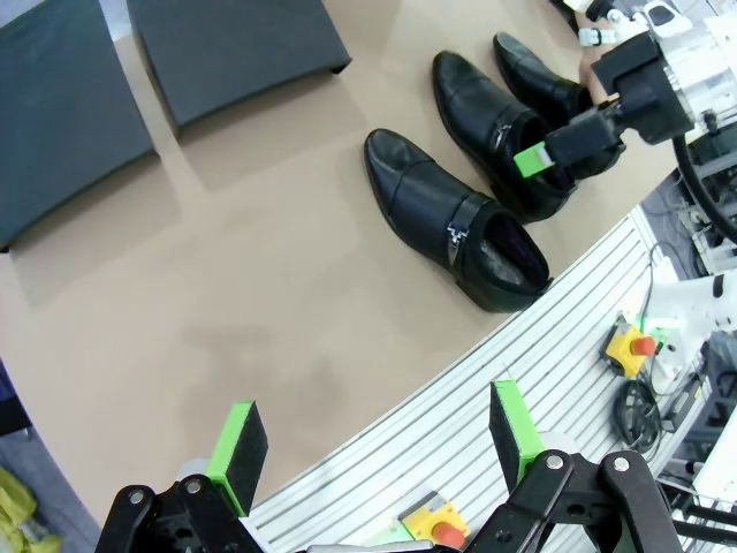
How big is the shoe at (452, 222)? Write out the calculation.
Real span ~ 26.3 cm
Endpoints: (364, 147), (538, 296)
Span in the image = sqrt((538 - 364)**2 + (296 - 147)**2) = 229 px
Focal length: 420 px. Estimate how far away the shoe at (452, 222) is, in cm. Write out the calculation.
Depth = focal length * real span / span in the image = 420 * 26.3 / 229 = 48.2 cm
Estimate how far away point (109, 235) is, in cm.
39.8
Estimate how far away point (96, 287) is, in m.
0.387
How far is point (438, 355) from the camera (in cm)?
48.5
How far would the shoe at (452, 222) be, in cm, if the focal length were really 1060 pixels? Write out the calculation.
Depth = focal length * real span / span in the image = 1060 * 26.3 / 229 = 121.7 cm
